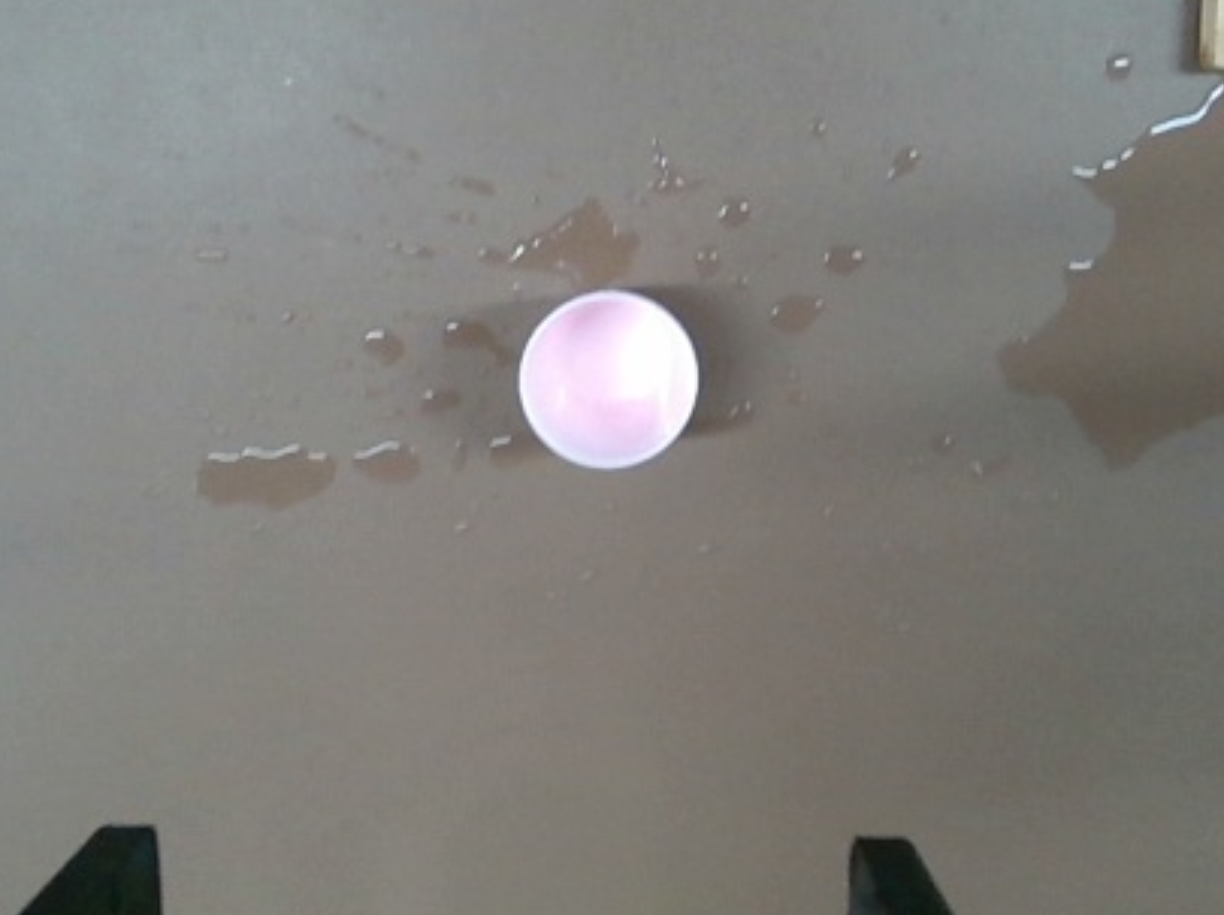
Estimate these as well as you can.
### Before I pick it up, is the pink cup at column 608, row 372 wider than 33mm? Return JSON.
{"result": true}

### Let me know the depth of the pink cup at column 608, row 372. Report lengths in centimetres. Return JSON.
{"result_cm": 54.3}

